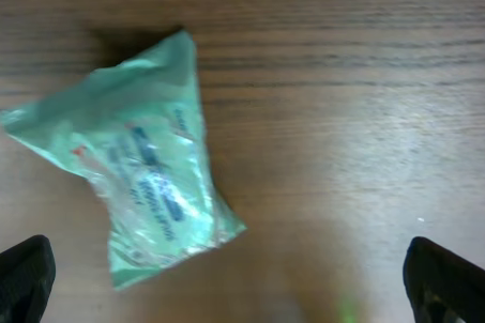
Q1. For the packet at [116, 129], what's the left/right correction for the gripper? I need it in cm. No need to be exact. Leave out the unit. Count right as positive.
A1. -4

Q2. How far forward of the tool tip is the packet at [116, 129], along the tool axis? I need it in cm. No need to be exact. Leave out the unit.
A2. 5

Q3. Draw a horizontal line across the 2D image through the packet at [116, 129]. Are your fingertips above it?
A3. no

